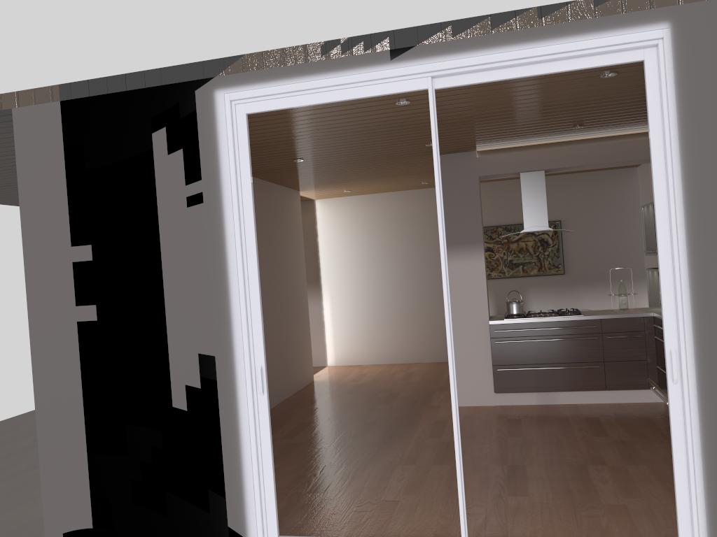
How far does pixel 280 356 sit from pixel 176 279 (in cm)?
417

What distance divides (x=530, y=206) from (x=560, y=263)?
9.76 feet

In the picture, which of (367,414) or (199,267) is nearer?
(199,267)

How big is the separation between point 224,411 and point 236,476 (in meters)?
0.37

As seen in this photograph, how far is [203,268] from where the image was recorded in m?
3.53

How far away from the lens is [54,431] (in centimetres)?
378

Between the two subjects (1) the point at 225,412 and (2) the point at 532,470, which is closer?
(1) the point at 225,412

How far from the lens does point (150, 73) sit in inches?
141

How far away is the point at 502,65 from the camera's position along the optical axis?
3.15 meters

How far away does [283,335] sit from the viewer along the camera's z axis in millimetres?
7785

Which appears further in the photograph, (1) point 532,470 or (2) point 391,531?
(1) point 532,470

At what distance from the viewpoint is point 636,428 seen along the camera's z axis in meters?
5.37

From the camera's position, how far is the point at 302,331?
27.8 feet

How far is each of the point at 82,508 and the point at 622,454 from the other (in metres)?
3.79

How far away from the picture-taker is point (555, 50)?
3.07 meters

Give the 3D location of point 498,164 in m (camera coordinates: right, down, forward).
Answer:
(1.47, -1.09, 6.49)

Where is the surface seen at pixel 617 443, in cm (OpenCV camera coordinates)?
(208, 141, 499)

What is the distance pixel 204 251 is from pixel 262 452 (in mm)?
1180

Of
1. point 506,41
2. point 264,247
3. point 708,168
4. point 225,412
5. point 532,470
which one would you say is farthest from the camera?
point 264,247

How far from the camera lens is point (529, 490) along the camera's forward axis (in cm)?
414

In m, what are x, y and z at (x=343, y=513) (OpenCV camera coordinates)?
(-0.10, 1.58, 3.99)

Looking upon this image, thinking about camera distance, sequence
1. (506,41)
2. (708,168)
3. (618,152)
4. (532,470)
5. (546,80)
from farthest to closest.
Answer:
(618,152) → (532,470) → (546,80) → (506,41) → (708,168)

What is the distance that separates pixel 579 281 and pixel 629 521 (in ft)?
19.5
